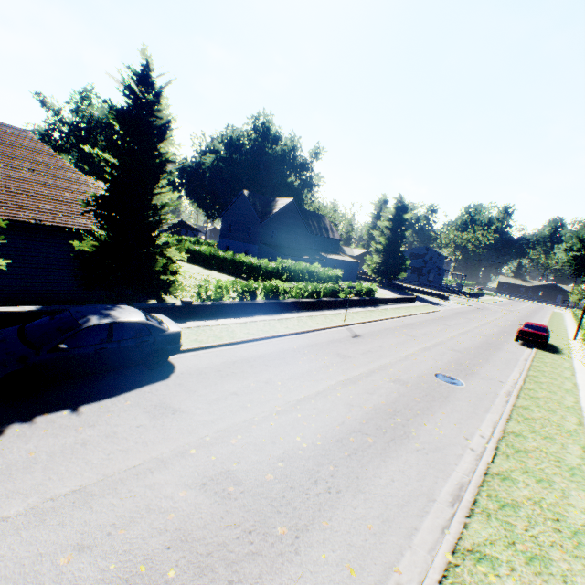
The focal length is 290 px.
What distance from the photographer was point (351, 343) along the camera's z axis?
1504 cm

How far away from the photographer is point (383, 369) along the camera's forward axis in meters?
12.1

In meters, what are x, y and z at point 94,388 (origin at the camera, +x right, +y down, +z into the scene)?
(-5.02, 2.45, 7.42)

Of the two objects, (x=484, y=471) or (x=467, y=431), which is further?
(x=467, y=431)

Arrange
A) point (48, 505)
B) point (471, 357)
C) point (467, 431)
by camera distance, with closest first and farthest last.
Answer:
point (48, 505)
point (467, 431)
point (471, 357)

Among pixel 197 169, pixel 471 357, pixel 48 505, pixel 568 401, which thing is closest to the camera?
pixel 48 505

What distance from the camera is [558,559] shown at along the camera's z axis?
4797mm

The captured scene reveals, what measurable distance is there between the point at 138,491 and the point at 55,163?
17.1m

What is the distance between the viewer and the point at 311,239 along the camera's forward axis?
50188mm

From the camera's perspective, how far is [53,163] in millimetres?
14906

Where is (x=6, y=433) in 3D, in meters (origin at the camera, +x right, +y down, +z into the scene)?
(-5.41, 2.67, 5.54)

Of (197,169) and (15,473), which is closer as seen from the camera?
(15,473)

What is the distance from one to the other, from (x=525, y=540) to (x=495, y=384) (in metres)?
9.11

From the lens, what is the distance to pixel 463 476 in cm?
656

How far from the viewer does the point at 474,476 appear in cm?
645

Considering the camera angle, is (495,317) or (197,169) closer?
(495,317)

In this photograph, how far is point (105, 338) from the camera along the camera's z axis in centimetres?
770

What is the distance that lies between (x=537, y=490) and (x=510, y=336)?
2242 cm

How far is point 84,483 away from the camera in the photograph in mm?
4793

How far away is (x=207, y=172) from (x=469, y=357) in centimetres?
5228

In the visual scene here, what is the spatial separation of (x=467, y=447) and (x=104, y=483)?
829 centimetres

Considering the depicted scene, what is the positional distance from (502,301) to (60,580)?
82729 millimetres

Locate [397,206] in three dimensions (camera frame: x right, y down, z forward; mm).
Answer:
(17678, -14590, 49406)
